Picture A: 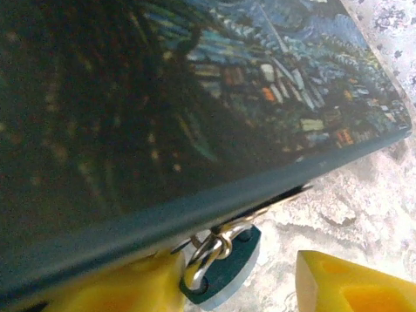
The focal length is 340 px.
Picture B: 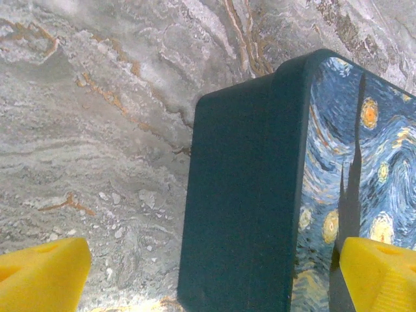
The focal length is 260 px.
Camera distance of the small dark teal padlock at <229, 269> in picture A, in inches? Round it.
The small dark teal padlock at <229, 269> in picture A sits 4 in from the camera.
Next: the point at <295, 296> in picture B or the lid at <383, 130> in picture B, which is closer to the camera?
From the camera's viewpoint, the closer of the point at <295, 296> in picture B and the lid at <383, 130> in picture B is the point at <295, 296> in picture B.
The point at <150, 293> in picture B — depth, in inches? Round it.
The distance from the camera to the point at <150, 293> in picture B is 5 in.
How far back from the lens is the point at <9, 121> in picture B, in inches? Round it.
Relative to the camera, the point at <9, 121> in picture B sits at a depth of 4 in.
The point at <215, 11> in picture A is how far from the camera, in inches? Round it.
The camera's distance to the point at <215, 11> in picture A comes out to 3 in.
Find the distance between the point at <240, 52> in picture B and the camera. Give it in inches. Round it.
The distance from the camera to the point at <240, 52> in picture B is 6 in.
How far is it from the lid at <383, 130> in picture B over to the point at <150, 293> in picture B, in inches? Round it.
The vector from the lid at <383, 130> in picture B to the point at <150, 293> in picture B has a length of 5 in.
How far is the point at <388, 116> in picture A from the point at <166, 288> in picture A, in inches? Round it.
The distance of the point at <388, 116> in picture A from the point at <166, 288> in picture A is about 3 in.
